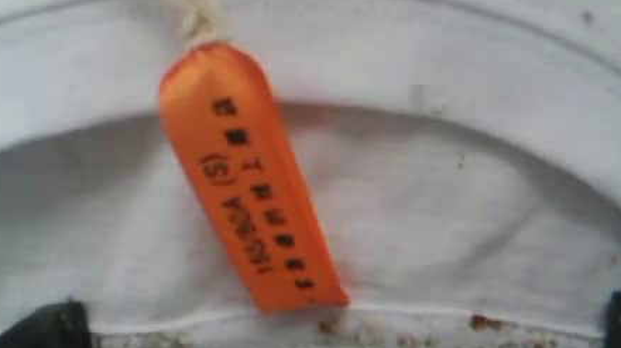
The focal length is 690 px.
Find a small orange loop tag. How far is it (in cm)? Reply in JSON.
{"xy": [222, 120], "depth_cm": 9.2}
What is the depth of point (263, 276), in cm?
10.7
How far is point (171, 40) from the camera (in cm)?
10.5
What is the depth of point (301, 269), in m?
0.11
